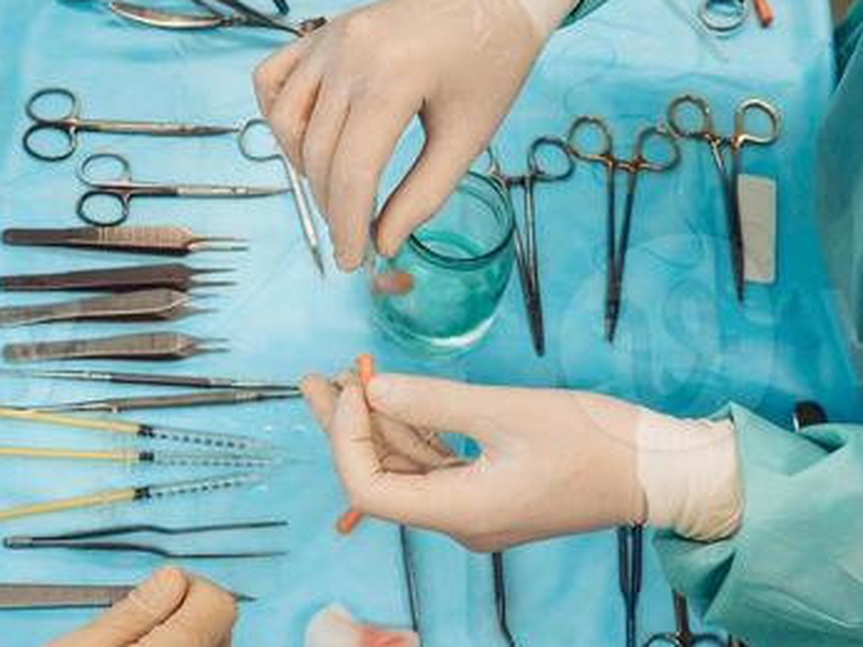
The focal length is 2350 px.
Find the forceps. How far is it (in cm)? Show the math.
Pixel: (620, 202)
Opposite edges: (610, 125), (610, 342)
Span in pixels = 342 - 125 = 217 px
Actual span ~ 14.0 cm
Distance from the camera = focal length * actual span / span in pixels = 2350 * 14.0 / 217 = 151.6 cm
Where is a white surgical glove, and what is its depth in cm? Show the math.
Pixel: (523, 461)
Opposite edges: (329, 436), (737, 486)
Span in pixels = sqrt((737 - 329)**2 + (486 - 436)**2) = 411 px
Actual span ~ 22.4 cm
Distance from the camera = focal length * actual span / span in pixels = 2350 * 22.4 / 411 = 128.1 cm
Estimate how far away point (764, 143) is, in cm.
153.1
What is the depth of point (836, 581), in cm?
123.2
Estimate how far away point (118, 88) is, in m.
1.518
